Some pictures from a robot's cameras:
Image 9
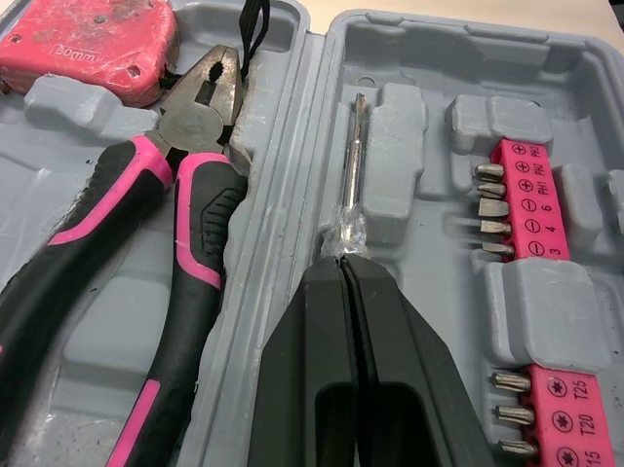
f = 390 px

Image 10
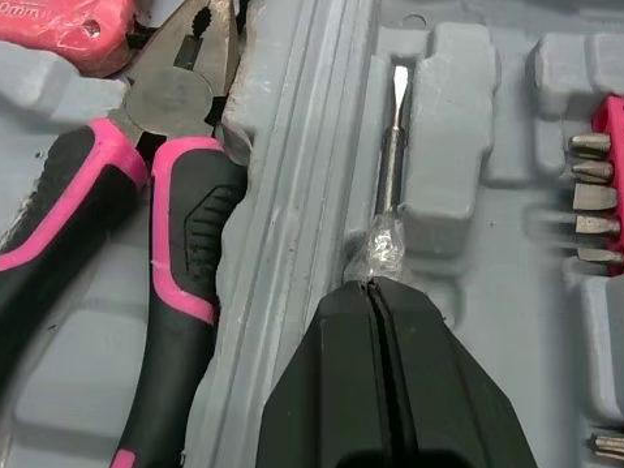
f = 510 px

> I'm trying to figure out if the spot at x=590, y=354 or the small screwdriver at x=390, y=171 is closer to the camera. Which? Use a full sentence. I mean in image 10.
The nearer to the camera, of the spot at x=590, y=354 and the small screwdriver at x=390, y=171, is the spot at x=590, y=354.
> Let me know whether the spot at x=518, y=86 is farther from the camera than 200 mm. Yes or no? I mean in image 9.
no
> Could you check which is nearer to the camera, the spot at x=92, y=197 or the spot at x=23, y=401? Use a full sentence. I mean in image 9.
Measured from the camera, the closer of the spot at x=92, y=197 and the spot at x=23, y=401 is the spot at x=23, y=401.
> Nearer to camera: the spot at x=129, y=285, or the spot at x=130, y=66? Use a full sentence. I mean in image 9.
Between the spot at x=129, y=285 and the spot at x=130, y=66, the one more in the foreground is the spot at x=129, y=285.
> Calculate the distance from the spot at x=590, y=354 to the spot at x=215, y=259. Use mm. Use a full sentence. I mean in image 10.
The straight-line distance between the spot at x=590, y=354 and the spot at x=215, y=259 is 80 mm.
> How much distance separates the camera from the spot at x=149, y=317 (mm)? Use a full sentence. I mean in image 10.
From where the picture was taken, the spot at x=149, y=317 is about 106 mm away.
